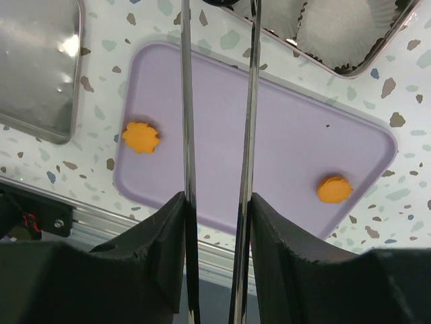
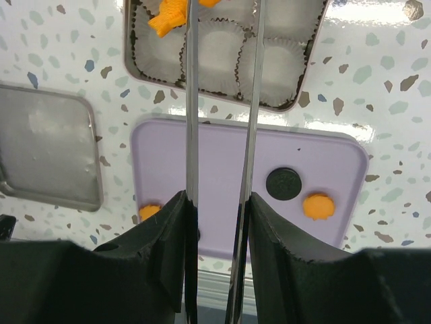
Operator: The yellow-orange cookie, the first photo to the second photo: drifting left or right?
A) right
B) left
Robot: A
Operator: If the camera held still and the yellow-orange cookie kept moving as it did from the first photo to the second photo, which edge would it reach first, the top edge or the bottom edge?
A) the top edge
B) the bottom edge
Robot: B
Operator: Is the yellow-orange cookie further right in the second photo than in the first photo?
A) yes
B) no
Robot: A
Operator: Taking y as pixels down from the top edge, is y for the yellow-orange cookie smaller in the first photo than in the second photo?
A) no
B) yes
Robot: B
